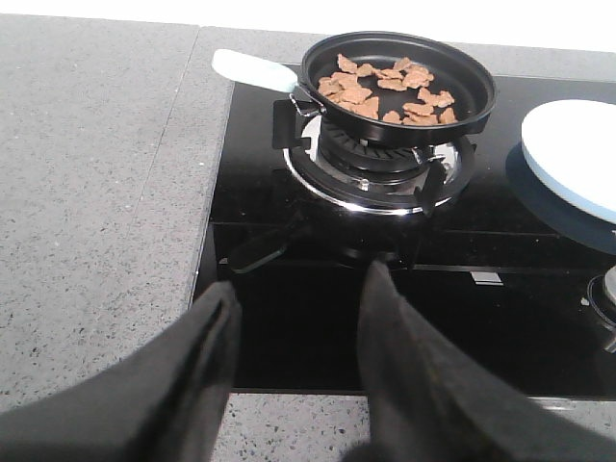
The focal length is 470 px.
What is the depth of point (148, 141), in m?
0.455
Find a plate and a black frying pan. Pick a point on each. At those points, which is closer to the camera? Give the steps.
Plate: at (568, 134), depth ~ 49.5 cm
Black frying pan: at (458, 74), depth ~ 43.4 cm
Depths: 43.4 < 49.5
Closer to the camera: black frying pan
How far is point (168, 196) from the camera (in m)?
0.403
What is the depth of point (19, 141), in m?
0.441
